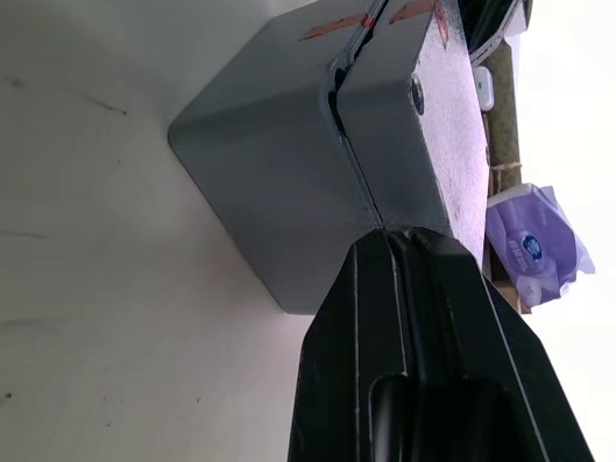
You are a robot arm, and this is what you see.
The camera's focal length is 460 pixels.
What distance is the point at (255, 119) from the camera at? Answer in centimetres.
8.9 centimetres
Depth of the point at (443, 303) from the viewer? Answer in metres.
0.068 metres
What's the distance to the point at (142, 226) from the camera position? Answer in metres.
0.088 metres
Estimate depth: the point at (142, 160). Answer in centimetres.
8.9 centimetres
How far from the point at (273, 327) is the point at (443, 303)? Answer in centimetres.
6.6 centimetres
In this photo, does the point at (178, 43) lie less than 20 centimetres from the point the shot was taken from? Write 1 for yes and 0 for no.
1
